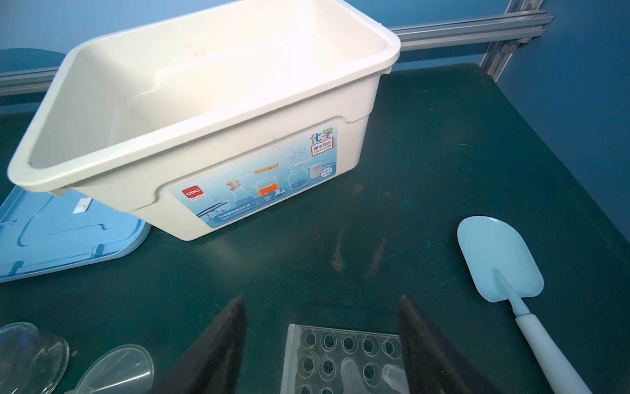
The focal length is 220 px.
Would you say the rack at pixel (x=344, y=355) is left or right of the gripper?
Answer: right
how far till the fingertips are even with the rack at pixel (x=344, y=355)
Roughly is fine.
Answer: about 2 in
